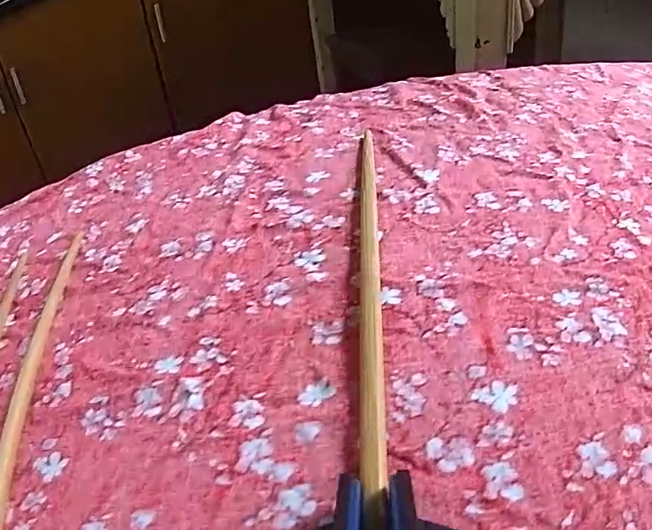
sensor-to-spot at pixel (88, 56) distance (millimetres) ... 1064
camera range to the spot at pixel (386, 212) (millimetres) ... 212
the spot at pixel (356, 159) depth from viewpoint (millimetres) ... 251
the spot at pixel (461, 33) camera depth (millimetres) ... 586
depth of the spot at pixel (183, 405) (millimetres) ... 147
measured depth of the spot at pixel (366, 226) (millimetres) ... 201
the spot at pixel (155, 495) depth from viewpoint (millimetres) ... 124
